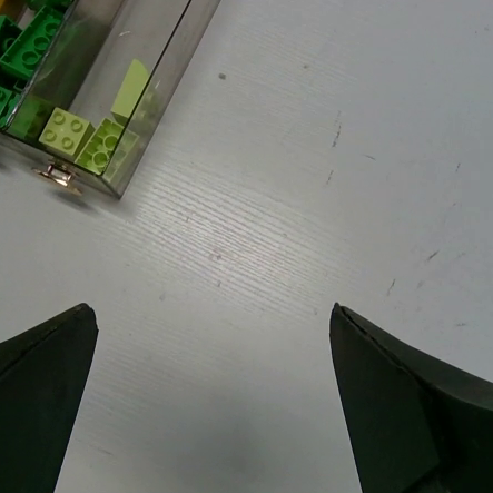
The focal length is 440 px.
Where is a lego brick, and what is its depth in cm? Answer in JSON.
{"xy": [66, 135], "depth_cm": 34.8}
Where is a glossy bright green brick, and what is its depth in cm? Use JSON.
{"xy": [21, 59], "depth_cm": 32.6}
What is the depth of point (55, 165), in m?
0.326
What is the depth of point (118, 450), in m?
0.344
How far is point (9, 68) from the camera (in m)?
0.326
